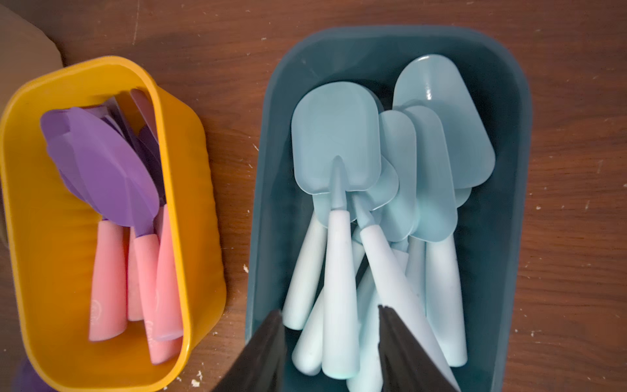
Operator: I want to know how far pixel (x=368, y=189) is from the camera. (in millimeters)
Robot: 169 mm
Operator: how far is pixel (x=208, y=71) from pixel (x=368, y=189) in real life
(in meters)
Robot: 0.216 m
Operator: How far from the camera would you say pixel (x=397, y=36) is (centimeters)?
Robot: 14.9 cm
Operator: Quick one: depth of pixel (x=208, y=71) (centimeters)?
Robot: 24.3 cm
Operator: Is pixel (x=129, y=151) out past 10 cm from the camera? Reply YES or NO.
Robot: YES
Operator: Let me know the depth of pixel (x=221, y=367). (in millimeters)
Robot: 230 mm
